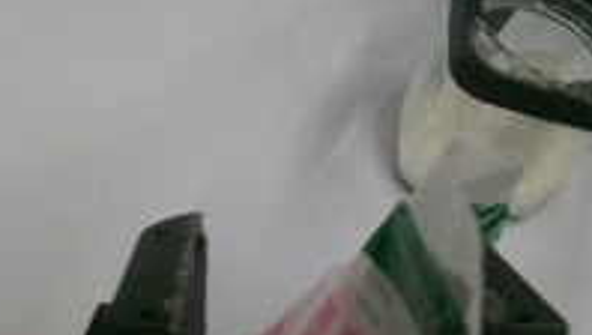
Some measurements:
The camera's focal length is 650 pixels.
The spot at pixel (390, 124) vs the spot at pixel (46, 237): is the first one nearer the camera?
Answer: No
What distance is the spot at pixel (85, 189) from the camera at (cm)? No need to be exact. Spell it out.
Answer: Twenty-seven centimetres
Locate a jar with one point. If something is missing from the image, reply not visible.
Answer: (527, 94)
